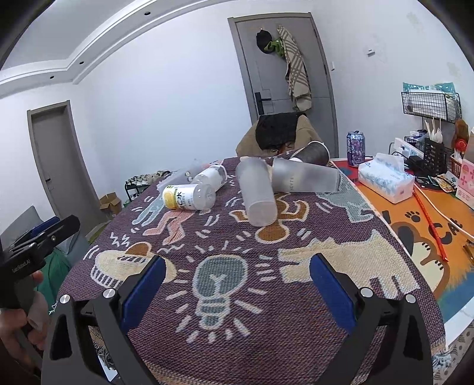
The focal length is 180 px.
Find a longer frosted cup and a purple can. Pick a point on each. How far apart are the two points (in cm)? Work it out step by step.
Longer frosted cup: at (252, 171), depth ≈ 40.4 cm
Purple can: at (356, 141), depth ≈ 45.2 cm
Offset in the image plane ≈ 35.7 cm
Depth offset = 45.2 - 40.4 = 4.8 cm
Total distance = √(offset in the image plane² + depth offset²) = √(35.7² + 4.8²) = 36.0 cm
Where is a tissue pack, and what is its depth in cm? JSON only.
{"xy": [384, 175], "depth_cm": 30.8}
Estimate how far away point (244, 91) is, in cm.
156.2
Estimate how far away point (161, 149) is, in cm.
195.0
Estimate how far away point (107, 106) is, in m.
1.699
